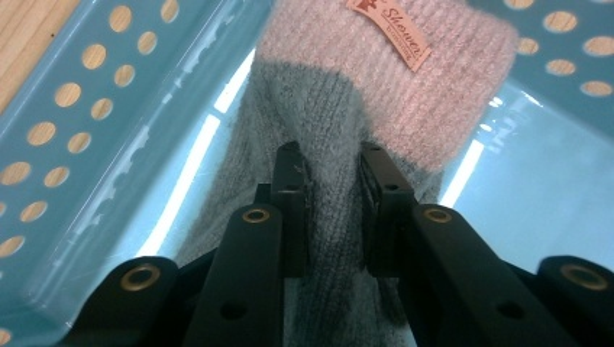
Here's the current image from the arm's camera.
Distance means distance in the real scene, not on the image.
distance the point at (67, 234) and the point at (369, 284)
About 13.2 cm apart.
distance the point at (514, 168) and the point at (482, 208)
About 2.3 cm apart.
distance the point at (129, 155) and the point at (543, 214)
About 18.5 cm apart.
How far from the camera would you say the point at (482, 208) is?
It's 13.7 cm away.
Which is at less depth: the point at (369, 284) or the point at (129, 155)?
Pretty sure it's the point at (369, 284).
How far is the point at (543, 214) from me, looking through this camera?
13.7 cm, roughly.
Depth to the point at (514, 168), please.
13.8 cm or so.
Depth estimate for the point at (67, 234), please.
Roughly 13.6 cm from the viewpoint.
